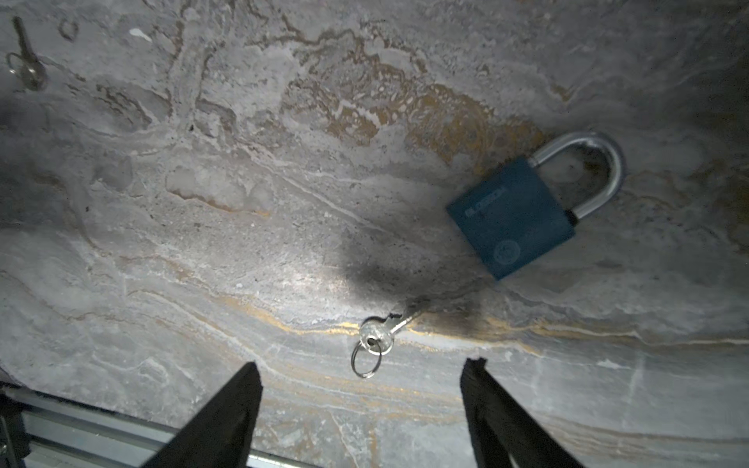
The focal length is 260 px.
If I poke the blue padlock located at (512,218) on its left side, will it slide toward the centre of the photo?
no
If the frame were rotated by two half-turns, where would the blue padlock located at (512,218) sit relative to the small key located at (378,334), right or left?
right
